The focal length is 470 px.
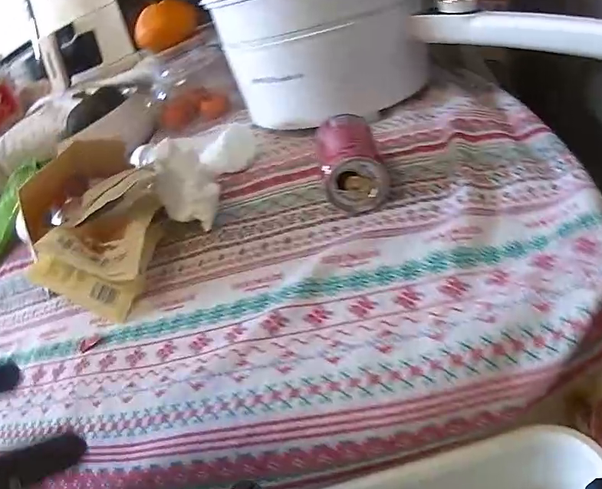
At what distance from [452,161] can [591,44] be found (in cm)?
16.8

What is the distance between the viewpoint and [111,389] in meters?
0.30

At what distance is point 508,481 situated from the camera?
244 millimetres

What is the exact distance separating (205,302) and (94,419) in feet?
0.38

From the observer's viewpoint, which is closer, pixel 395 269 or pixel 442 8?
pixel 395 269

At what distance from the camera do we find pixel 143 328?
344 millimetres

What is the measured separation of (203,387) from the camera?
27.6 cm

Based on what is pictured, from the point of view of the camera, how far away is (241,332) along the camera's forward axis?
0.980 ft

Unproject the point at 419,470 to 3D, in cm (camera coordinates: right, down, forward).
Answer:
(6.4, 12.7, 23.7)

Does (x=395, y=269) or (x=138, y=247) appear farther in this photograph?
(x=138, y=247)

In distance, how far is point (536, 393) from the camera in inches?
8.24

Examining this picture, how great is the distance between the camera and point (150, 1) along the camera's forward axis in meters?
0.63

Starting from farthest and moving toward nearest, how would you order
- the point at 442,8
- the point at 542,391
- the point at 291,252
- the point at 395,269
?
the point at 442,8, the point at 291,252, the point at 395,269, the point at 542,391

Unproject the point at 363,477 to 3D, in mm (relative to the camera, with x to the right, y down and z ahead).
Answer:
(32, 132, 244)

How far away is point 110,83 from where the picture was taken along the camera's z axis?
758 millimetres

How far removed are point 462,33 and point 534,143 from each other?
0.13m

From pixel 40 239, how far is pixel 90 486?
188 mm

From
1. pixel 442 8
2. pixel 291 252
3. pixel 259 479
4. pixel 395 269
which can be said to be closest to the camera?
pixel 259 479

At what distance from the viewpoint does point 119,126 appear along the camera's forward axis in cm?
62.7

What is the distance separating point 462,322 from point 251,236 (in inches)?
7.78

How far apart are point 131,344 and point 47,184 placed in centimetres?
19.3

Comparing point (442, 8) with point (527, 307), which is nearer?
point (527, 307)

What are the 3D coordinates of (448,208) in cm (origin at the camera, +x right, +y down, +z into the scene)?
(10.3, -2.8, 32.7)
